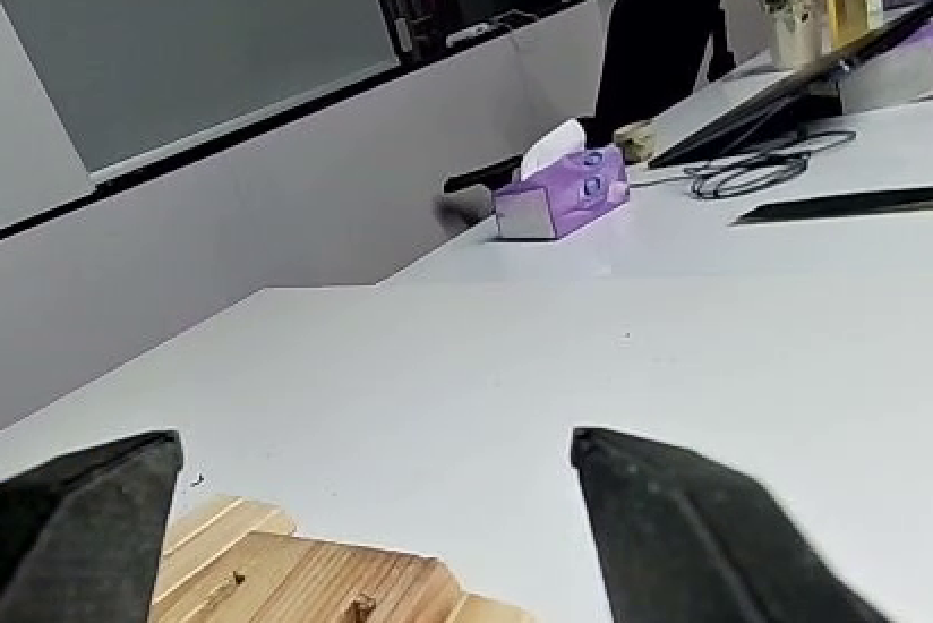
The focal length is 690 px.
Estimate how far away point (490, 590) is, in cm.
30.7
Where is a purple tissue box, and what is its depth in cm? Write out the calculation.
Position in the image: (571, 193)
Opposite edges: (498, 229), (623, 167)
Size in the image = sqrt((623 - 498)^2 + (229 - 167)^2) = 140 px
True size ≈ 14.6 cm
Distance = focal length * true size / size in the image = 690 * 14.6 / 140 = 72.0 cm
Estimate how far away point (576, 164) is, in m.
0.727
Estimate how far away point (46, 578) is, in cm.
6.7
